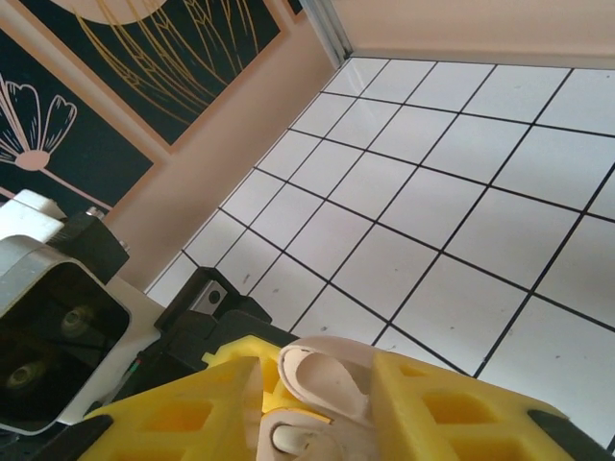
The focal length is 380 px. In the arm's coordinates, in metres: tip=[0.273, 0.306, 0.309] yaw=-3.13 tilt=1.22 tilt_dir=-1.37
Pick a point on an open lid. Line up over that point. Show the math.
Open lid: at (322, 379)
Spot straight below the gripper: (330, 385)
Error right in the picture ≈ -0.002 m
Error up in the picture ≈ 0.002 m
Picture right, in the arm's axes = (cos(yaw), sin(yaw)) = (cos(-3.13), sin(-3.13)) = (-1.000, -0.012)
Picture up, in the arm's axes = (-sin(yaw), cos(yaw)) = (0.012, -1.000)
Move = error right × picture right + error up × picture up = -0.002 × (-1.000, -0.012) + 0.002 × (0.012, -1.000) = (0.002, -0.002) m
New position = tip + move = (0.273, 0.306) + (0.002, -0.002) = (0.275, 0.304) m
Length of the move = √(0.002² + (-0.002)²) = 0.003 m
Lined up already (within 0.02 m)? 0.003 < 0.02, so yes
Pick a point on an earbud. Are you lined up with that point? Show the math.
Earbud: at (293, 441)
Spot straight below the gripper: (330, 385)
Error right in the picture ≈ -0.013 m
Error up in the picture ≈ -0.011 m
Picture right, in the arm's axes = (cos(yaw), sin(yaw)) = (cos(-3.13), sin(-3.13)) = (-1.000, -0.012)
Picture up, in the arm's axes = (-sin(yaw), cos(yaw)) = (0.012, -1.000)
Move = error right × picture right + error up × picture up = -0.013 × (-1.000, -0.012) + (-0.011) × (0.012, -1.000) = (0.013, 0.011) m
New position = tip + move = (0.273, 0.306) + (0.013, 0.011) = (0.286, 0.317) m
Length of the move = √(0.013² + 0.011²) = 0.017 m
Lined up (within 0.02 m)? 0.017 < 0.02, so yes
